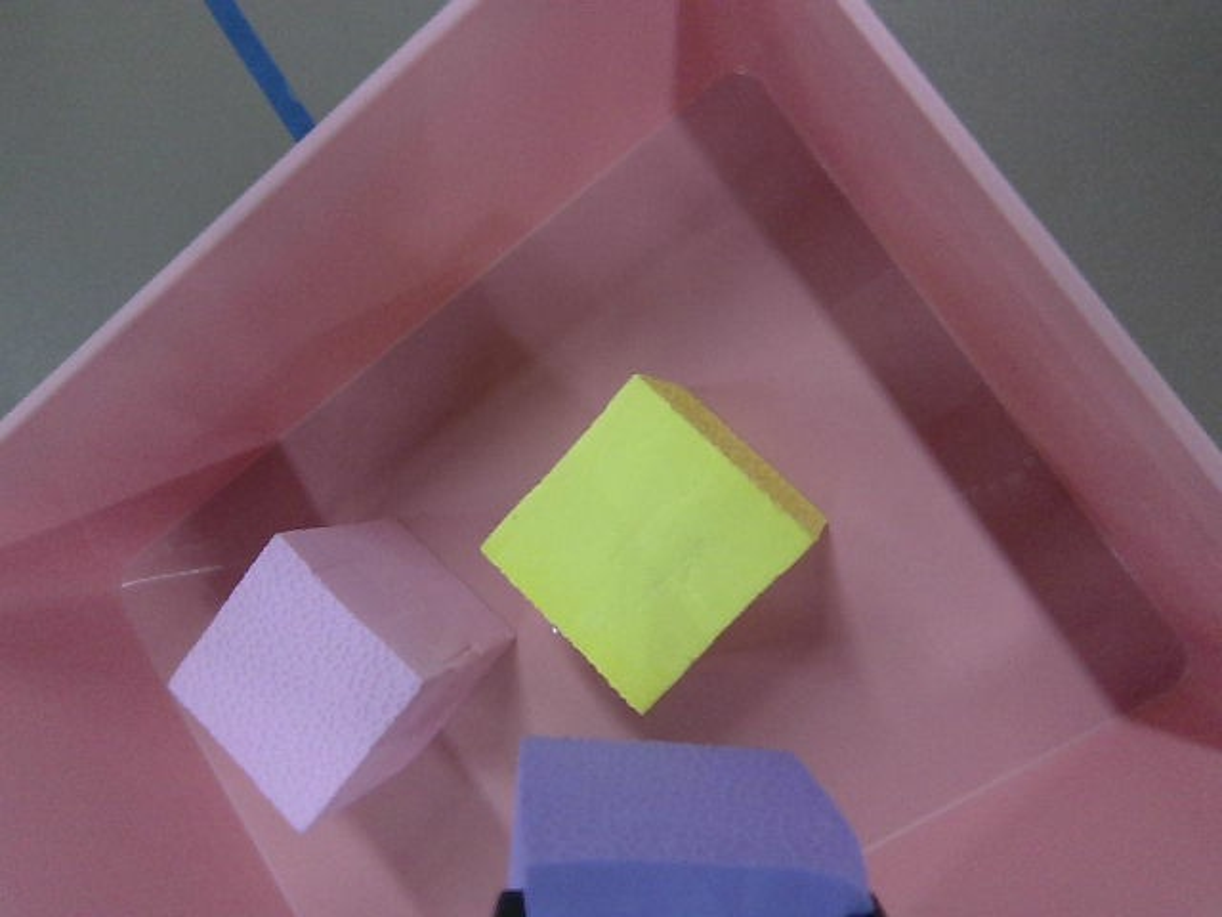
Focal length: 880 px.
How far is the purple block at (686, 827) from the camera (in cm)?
11.9
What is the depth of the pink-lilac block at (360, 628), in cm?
25.9
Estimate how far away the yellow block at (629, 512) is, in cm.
21.8
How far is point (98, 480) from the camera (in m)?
0.276
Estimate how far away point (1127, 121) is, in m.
0.243
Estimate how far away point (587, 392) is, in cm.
28.7
